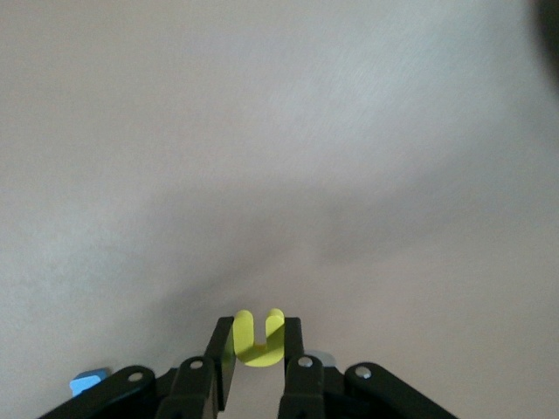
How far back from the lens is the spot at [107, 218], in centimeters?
23.4 cm from the camera.
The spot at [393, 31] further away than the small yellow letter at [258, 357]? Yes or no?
yes
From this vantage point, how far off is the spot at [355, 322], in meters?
0.243 m from the camera.
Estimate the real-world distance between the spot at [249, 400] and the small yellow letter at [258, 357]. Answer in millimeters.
About 128 mm apart.
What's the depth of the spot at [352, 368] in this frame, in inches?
Roughly 4.4 in.
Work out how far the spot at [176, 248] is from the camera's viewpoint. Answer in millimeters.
It's about 237 mm away.
